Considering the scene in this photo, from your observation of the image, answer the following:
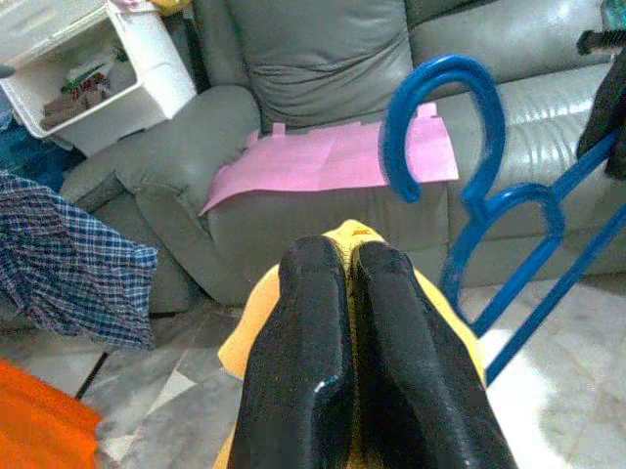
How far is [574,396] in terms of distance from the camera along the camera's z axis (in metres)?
0.774

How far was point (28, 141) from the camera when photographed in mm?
1002

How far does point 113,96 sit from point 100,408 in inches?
31.84

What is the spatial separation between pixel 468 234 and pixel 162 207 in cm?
86.1

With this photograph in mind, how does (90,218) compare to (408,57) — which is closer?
(90,218)

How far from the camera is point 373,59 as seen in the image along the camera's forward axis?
3.826 feet

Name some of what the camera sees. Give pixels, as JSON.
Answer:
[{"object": "cloth", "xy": [357, 239]}, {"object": "hanger hook", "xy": [495, 131]}]

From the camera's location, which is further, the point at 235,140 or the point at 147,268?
the point at 235,140

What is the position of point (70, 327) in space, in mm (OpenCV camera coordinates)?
(-462, 183, 738)

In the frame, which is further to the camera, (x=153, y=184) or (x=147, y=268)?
(x=153, y=184)

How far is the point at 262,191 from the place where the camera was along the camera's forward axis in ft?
2.733

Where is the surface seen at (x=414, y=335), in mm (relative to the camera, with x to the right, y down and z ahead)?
(15, 16, 61)

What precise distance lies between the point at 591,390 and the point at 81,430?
102.2 cm

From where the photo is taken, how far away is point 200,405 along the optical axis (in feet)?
3.159

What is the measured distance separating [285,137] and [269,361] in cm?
108.7

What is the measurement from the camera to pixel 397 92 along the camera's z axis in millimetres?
142

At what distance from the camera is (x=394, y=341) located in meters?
0.060

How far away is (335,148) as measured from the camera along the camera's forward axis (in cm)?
97.0
